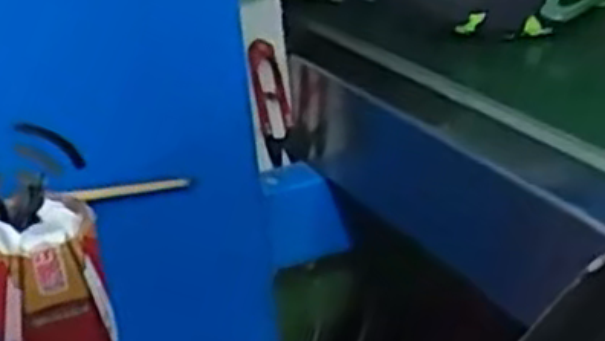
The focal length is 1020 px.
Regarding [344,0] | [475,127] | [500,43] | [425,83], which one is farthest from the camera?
[344,0]

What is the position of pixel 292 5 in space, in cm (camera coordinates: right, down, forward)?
(-0.8, -12.8, 78.8)

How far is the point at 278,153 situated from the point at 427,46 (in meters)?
0.13

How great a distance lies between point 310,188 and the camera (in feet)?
2.27

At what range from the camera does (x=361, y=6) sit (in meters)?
0.79

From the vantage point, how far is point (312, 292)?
0.78m

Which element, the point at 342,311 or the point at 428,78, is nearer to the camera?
the point at 428,78

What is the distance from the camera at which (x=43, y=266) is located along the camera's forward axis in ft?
1.82

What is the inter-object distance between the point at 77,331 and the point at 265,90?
0.21 m

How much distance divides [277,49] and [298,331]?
0.842 feet

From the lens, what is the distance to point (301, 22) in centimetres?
77.4

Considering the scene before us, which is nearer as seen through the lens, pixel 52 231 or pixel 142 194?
pixel 52 231

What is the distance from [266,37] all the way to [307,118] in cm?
6.3

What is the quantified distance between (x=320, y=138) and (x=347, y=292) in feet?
0.48

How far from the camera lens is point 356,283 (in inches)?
30.07

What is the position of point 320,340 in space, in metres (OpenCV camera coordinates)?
(0.015, 0.141, 0.846)

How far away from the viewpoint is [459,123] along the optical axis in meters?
0.55

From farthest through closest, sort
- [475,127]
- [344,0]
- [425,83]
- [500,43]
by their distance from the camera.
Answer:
1. [344,0]
2. [500,43]
3. [425,83]
4. [475,127]

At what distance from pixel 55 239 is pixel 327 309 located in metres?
0.30

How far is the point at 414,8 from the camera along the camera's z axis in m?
0.70

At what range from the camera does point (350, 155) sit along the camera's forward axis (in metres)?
0.66

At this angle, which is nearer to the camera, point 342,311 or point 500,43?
point 500,43

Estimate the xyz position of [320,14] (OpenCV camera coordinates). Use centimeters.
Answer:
(1.4, -12.3, 79.8)
